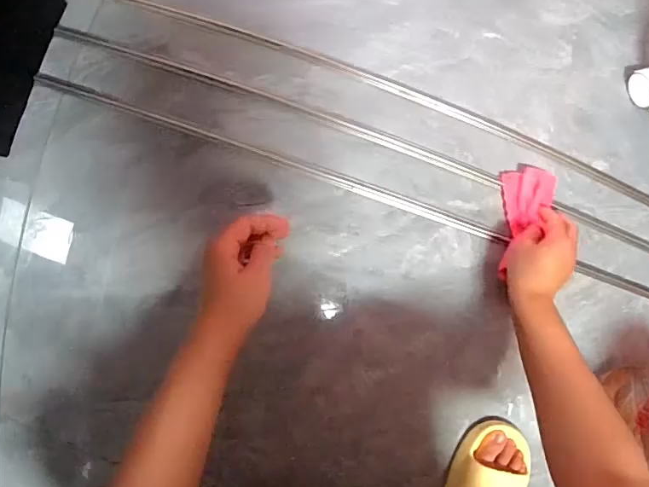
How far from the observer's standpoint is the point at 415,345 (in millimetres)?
585

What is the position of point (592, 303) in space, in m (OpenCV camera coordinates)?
(0.333, 0.076, 0.596)

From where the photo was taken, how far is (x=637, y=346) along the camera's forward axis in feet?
1.987

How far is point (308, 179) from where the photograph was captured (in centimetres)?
55.0

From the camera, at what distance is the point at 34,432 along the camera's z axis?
539 millimetres

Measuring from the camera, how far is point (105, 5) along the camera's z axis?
20.19 inches

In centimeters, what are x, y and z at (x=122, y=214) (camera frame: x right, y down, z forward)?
(-21.8, -3.1, 53.4)

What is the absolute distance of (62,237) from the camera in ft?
1.745

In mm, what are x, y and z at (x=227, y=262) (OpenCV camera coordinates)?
(-79, 16, 426)

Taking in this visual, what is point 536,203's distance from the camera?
1.821 ft

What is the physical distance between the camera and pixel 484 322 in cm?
58.7

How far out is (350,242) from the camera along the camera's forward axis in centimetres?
56.4
